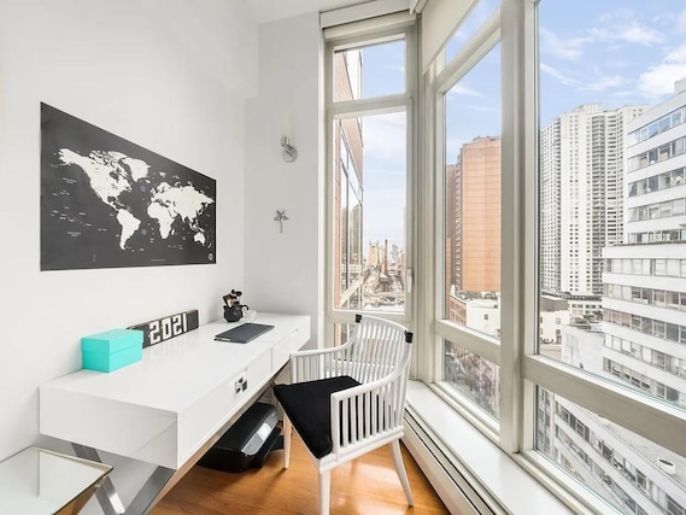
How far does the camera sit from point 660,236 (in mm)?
1070

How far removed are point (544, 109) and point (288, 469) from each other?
237 centimetres

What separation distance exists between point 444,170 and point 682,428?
1835 mm

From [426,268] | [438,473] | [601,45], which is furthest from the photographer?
[426,268]

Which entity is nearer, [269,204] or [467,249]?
[467,249]

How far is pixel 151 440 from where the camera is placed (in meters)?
0.90

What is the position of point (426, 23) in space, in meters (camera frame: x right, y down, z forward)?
(0.59, -1.69, 2.19)

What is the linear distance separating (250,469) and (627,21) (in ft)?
8.99

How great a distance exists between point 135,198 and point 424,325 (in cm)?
212

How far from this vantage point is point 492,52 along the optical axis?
180 centimetres

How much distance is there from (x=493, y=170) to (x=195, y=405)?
6.25ft

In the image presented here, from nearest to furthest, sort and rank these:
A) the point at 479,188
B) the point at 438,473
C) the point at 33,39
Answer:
the point at 33,39, the point at 438,473, the point at 479,188

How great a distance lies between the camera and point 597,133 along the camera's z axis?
1.29m

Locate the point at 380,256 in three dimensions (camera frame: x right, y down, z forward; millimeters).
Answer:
(313, -8, 2597)

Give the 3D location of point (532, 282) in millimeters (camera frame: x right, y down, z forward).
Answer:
(911, 124, 1502)

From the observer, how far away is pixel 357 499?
5.18 ft

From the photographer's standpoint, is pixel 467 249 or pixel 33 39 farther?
pixel 467 249

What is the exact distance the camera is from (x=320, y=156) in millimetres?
2419

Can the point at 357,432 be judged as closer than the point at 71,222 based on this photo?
No

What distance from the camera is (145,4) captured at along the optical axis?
1.45 m

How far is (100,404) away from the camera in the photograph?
927 mm

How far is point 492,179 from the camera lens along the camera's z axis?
1.82 meters

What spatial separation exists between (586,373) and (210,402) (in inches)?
58.3
